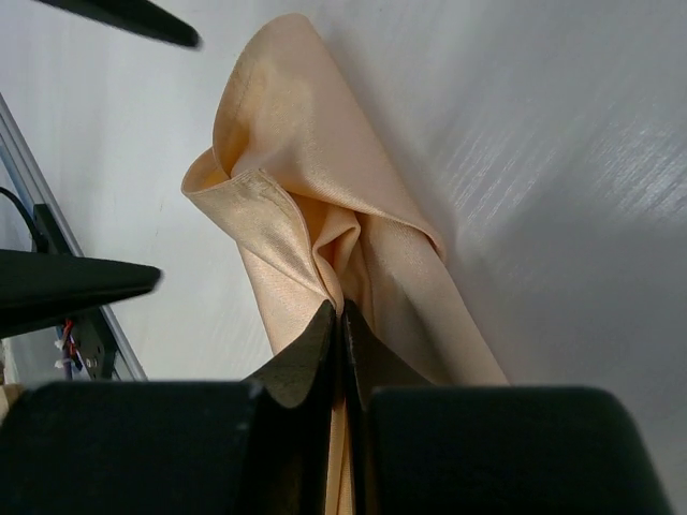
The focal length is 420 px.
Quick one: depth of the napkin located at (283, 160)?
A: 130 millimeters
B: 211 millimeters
A: 130 millimeters
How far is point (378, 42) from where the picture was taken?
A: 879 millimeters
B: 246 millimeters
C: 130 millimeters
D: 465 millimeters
C: 130 millimeters
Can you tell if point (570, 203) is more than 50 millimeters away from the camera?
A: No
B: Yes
B: Yes
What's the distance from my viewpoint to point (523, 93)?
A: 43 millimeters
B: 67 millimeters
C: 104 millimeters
C: 104 millimeters
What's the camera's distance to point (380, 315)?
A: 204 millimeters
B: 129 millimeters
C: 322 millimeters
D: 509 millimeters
B: 129 millimeters
